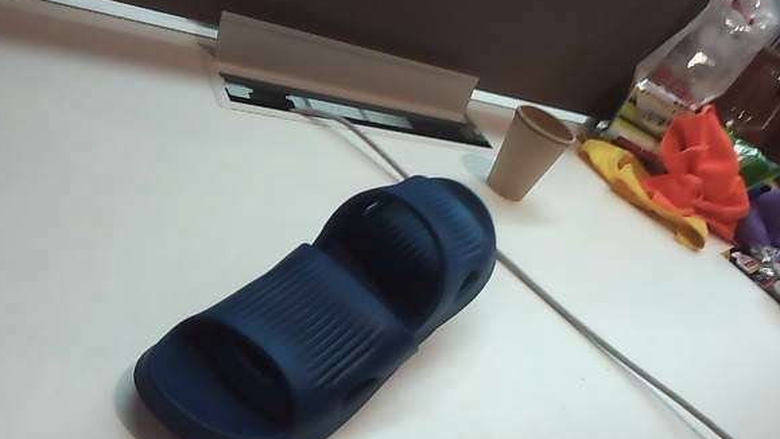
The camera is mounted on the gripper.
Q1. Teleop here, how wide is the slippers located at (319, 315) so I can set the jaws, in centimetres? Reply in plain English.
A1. The width of the slippers located at (319, 315) is 10.9 cm.

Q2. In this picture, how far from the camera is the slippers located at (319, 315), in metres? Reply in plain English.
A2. The estimated depth of the slippers located at (319, 315) from the camera is 0.388 m.

